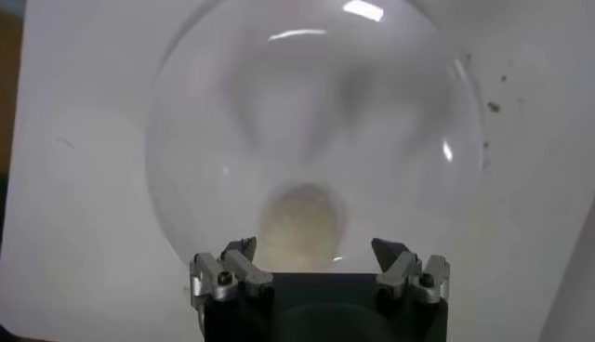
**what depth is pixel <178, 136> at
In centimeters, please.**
28.2 centimeters

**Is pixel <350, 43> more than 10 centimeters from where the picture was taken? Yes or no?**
Yes

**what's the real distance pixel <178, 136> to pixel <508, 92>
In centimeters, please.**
32.6 centimeters

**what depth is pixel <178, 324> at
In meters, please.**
0.322 meters

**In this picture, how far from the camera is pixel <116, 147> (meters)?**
0.287 meters

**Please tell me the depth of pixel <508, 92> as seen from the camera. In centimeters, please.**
30.9 centimeters

